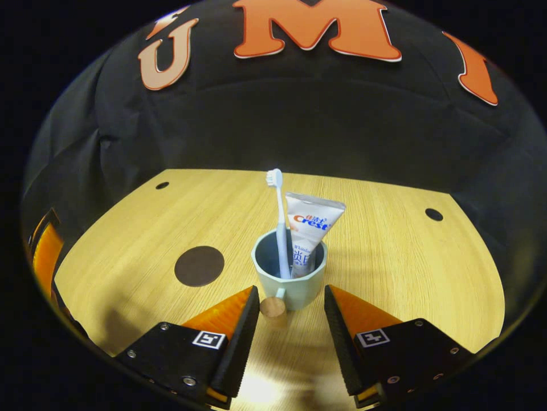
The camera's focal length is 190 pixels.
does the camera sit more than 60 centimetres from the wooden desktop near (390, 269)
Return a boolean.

False

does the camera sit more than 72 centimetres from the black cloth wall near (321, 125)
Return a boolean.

False

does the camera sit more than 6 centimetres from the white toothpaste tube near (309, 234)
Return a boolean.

True

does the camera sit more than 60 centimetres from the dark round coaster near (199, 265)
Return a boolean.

False

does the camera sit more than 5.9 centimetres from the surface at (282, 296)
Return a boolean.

True

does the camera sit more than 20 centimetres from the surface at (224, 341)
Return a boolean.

False

